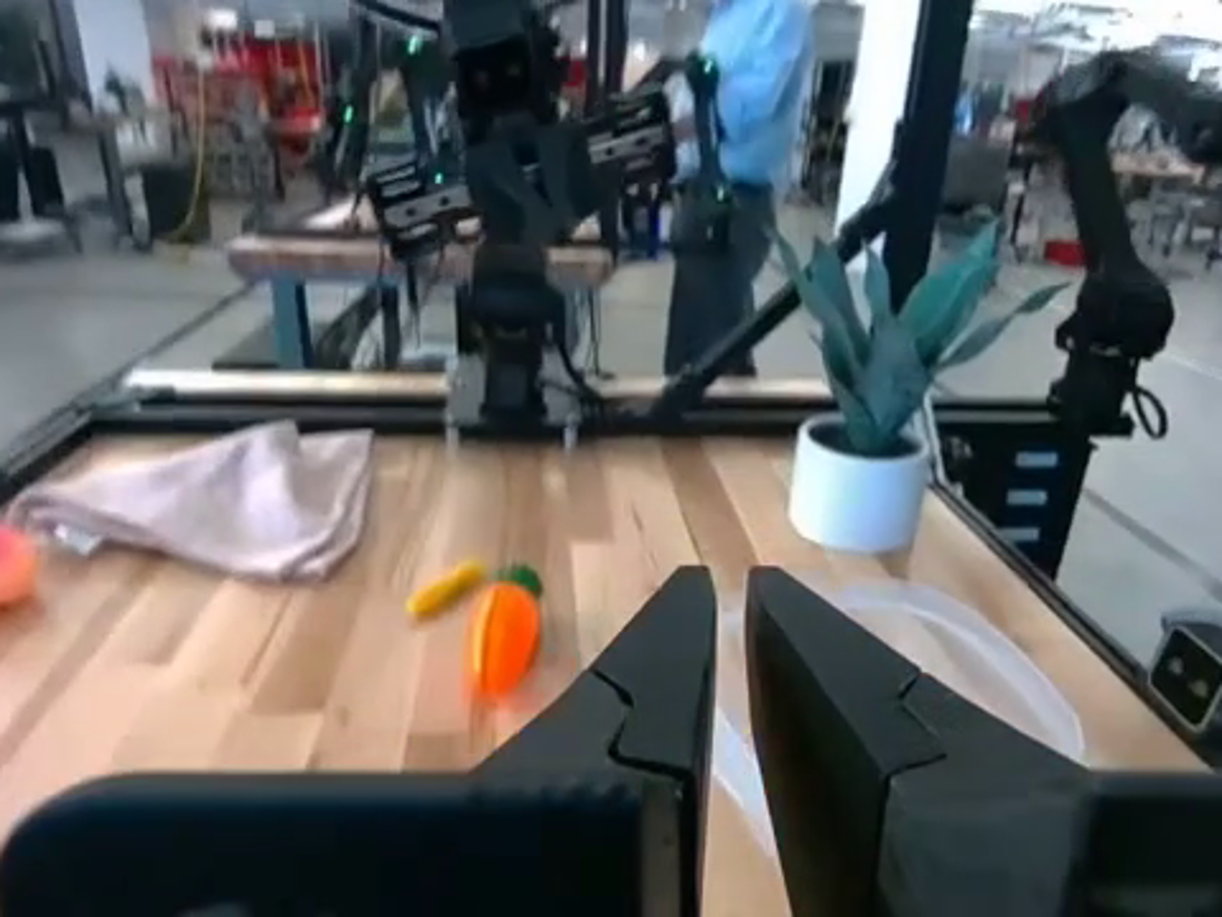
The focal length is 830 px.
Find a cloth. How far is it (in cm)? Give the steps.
Location: (245, 505)
Edges: (68, 480), (362, 509)
Apparent size = √((362 − 68)² + (509 − 480)²) = 295 px
Actual size ≈ 19.7 cm
Distance = focal length × actual size / apparent size = 830 × 19.7 / 295 = 55.4 cm
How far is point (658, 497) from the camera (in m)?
0.66
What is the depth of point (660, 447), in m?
0.77
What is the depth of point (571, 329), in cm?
77.9
